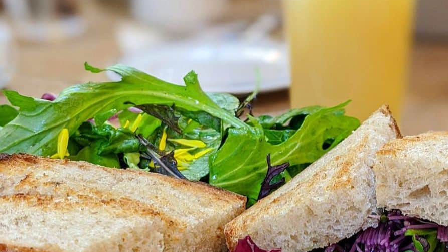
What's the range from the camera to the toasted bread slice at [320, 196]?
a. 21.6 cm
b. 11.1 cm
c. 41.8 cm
c
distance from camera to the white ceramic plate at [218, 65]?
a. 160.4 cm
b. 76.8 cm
b
